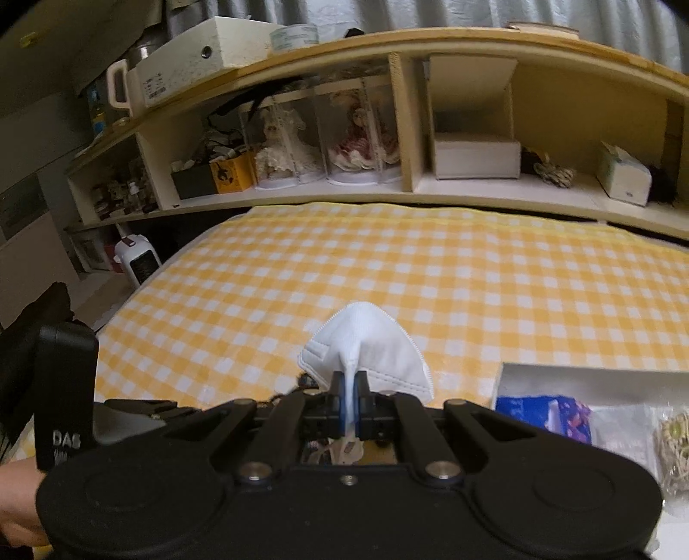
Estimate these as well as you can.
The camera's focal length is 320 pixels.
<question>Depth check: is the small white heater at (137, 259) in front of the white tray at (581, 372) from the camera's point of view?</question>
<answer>no</answer>
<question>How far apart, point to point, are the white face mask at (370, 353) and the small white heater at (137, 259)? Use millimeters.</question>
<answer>It's about 794 mm.</answer>
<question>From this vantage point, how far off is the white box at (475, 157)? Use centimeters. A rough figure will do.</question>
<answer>Estimated at 53 cm.</answer>
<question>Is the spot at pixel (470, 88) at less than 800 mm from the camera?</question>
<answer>yes</answer>
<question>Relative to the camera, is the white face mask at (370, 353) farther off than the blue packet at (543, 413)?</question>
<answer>no</answer>
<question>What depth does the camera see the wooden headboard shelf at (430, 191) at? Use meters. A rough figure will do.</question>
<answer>Somewhere near 0.53 m.</answer>
